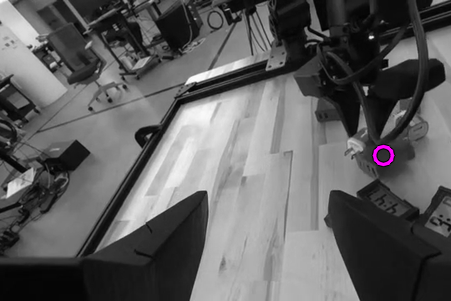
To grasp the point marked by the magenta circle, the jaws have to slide right.
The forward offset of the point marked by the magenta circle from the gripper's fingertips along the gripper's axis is 228 millimetres.
